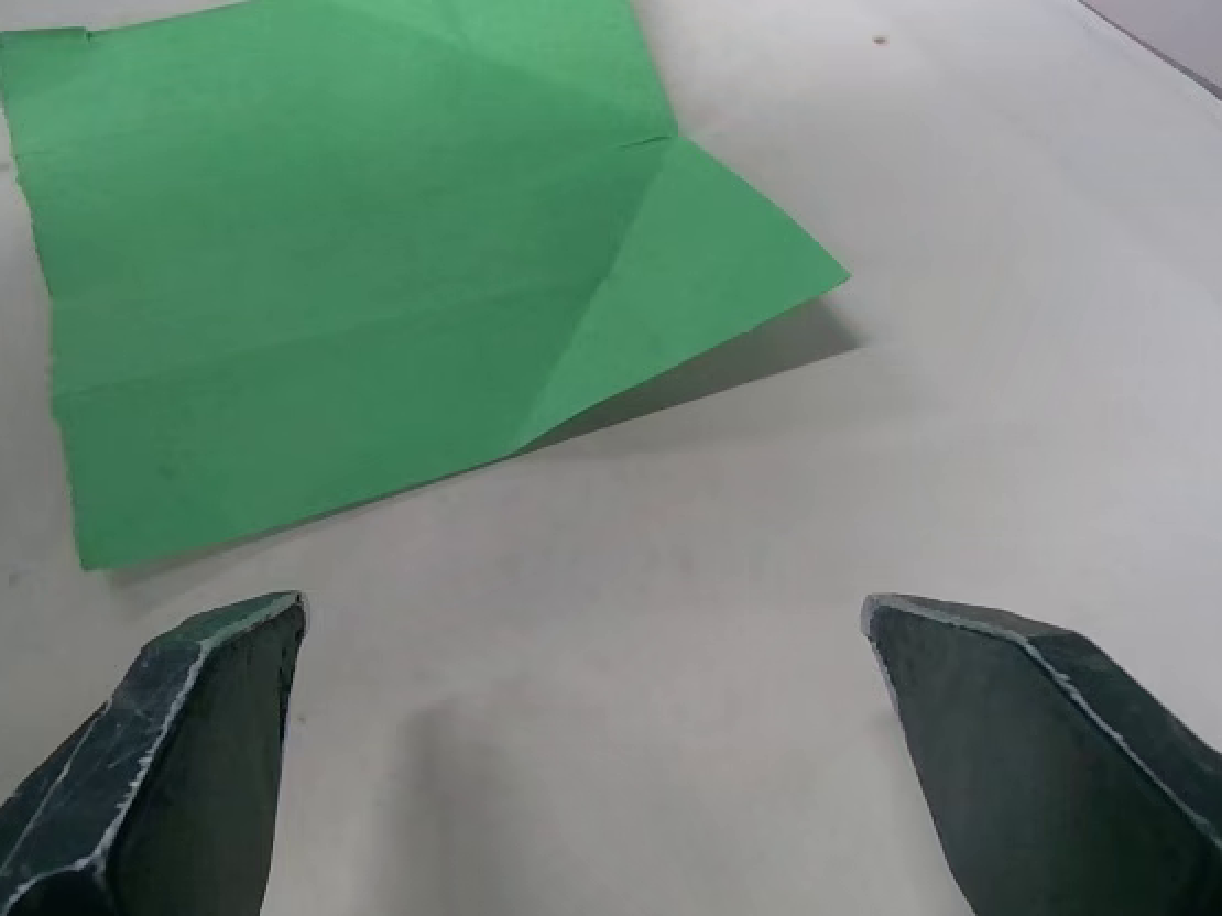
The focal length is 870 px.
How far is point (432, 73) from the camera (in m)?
0.217
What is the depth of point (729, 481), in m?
0.152
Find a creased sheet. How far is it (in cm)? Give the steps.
Pixel: (362, 238)
Edges: (51, 305), (740, 178)
Size in pixels = √((740 − 51)² + (305 − 178)²) = 701 px
Physical size ≈ 15.1 cm
Distance from the camera = focal length × physical size / size in pixels = 870 × 15.1 / 701 = 18.7 cm
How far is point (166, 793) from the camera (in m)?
0.063
